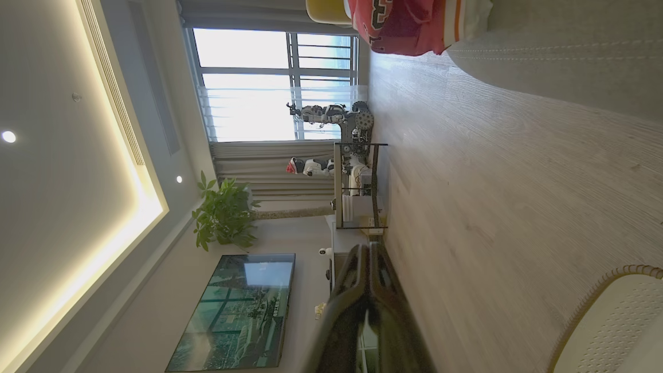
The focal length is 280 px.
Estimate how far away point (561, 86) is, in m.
0.280
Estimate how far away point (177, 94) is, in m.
3.622
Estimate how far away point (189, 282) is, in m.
2.995
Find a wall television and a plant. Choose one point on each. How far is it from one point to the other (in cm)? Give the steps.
Wall television: at (235, 310), depth ~ 264.6 cm
Plant: at (223, 212), depth ~ 361.9 cm
Difference in the image plane ~ 107.3 cm
Depth difference = 361.9 - 264.6 = 97.3 cm
Total distance = sqrt(difference in the image plane**2 + depth difference**2) = sqrt(107.3**2 + 97.3**2) = 144.8 cm
